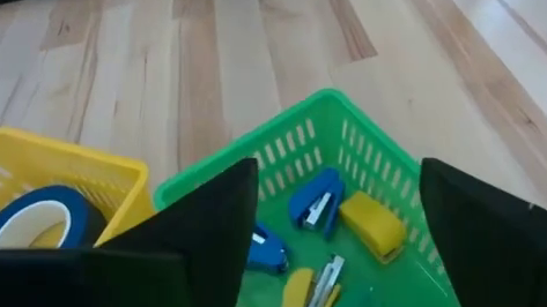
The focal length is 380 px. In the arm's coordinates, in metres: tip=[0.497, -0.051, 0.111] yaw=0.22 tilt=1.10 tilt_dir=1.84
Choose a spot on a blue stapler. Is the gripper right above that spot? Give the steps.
Blue stapler: at (319, 195)
Spot straight below the gripper: (352, 289)
Error right in the image ~ -0.015 m
Error up in the image ~ 0.049 m
Image right, in the arm's axes = (cos(yaw), sin(yaw)) = (cos(0.22), sin(0.22)) = (0.976, 0.218)
Image up, in the arm's axes = (-sin(yaw), cos(yaw)) = (-0.218, 0.976)
Move = error right * image right + error up * image up = -0.015 * (0.976, 0.218) + 0.049 * (-0.218, 0.976) = (-0.025, 0.045) m
Target = tip + move = (0.497, -0.051) + (-0.025, 0.045) = (0.472, -0.006) m
Length of the move = sqrt((-0.025)**2 + 0.045**2) = 0.051 m
Lined up (within 0.02 m)? 0.051 >= 0.02, so no
